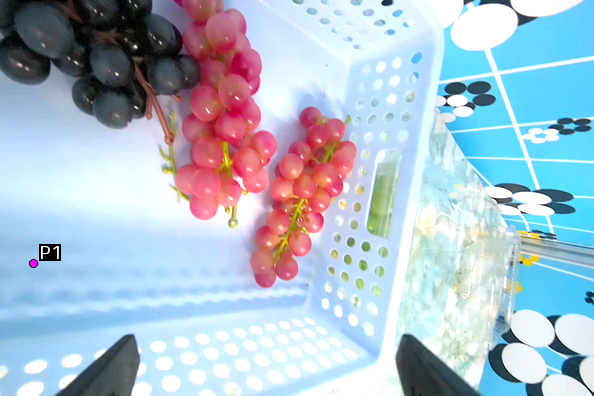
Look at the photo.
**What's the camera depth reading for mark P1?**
About 14.7cm.

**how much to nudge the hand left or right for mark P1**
Left: 12.6cm.

